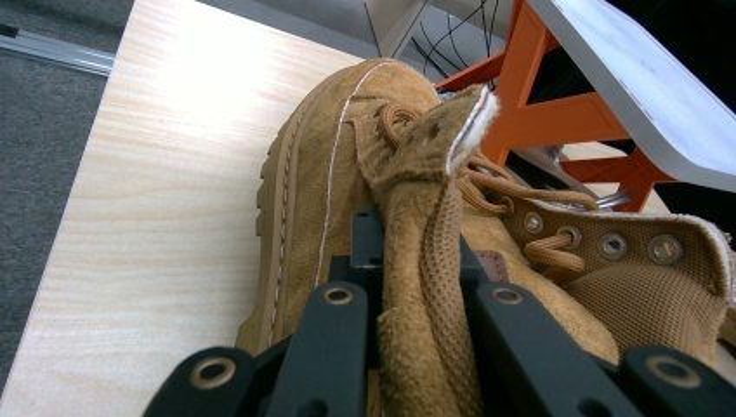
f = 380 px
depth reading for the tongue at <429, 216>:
8.4 centimeters
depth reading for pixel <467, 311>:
7.5 centimeters
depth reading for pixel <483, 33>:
168.5 centimeters
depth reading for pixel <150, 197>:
22.9 centimeters
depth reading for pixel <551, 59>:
141.0 centimeters
